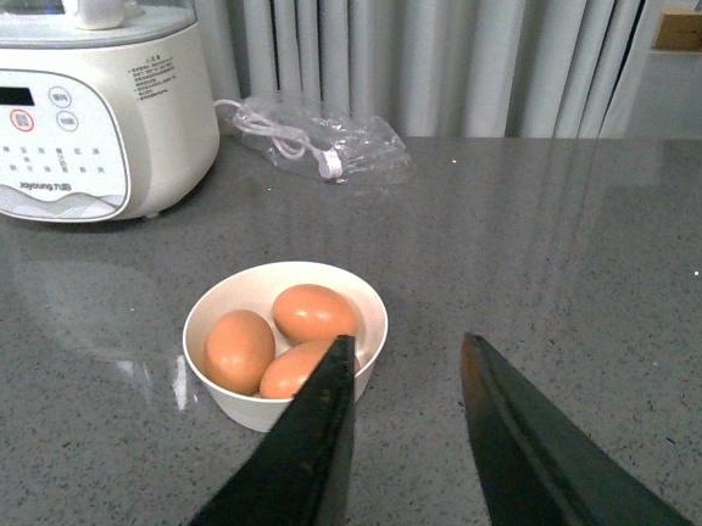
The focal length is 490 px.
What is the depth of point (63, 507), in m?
0.239
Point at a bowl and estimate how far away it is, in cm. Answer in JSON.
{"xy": [254, 287], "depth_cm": 32.7}
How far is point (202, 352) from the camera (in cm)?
28.2
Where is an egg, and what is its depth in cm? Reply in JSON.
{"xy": [307, 312], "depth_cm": 30.8}
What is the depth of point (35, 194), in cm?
41.6
